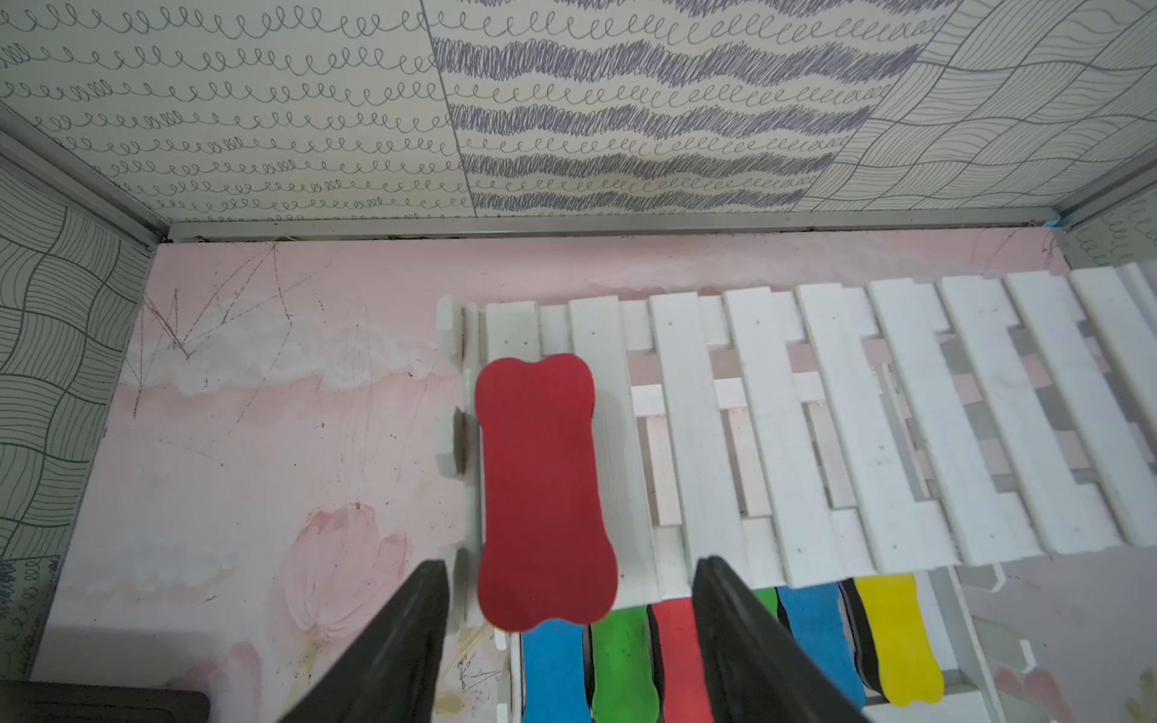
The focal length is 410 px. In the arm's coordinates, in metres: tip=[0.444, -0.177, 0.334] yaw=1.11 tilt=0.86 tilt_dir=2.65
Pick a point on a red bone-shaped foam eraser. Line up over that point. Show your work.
Red bone-shaped foam eraser: pixel (537, 476)
Going straight down, the gripper lands at: (569, 575)
Gap right in the image ≈ -0.009 m
Gap up in the image ≈ 0.023 m
Image right, in the arm's axes = (cos(yaw), sin(yaw)) = (cos(1.11), sin(1.11)) = (0.445, 0.896)
Image up, in the arm's axes = (-sin(yaw), cos(yaw)) = (-0.896, 0.445)
Move = gap right × image right + gap up × image up = -0.009 × (0.445, 0.896) + 0.023 × (-0.896, 0.445) = (-0.025, 0.002) m
Target = tip + move = (0.444, -0.177) + (-0.025, 0.002) = (0.419, -0.175) m
Distance to move = √((-0.025)² + 0.002²) = 0.025 m
Already lined up (within 0.02 m)? 0.025 ≥ 0.02, so no
